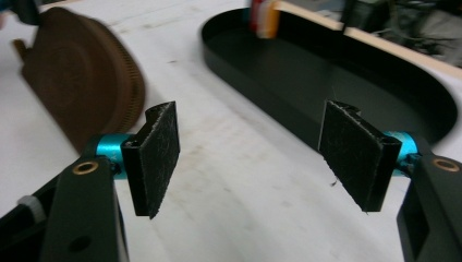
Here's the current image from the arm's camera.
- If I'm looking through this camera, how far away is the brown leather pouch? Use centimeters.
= 18.3
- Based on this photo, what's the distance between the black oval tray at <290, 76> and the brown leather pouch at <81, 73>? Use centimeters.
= 21.2
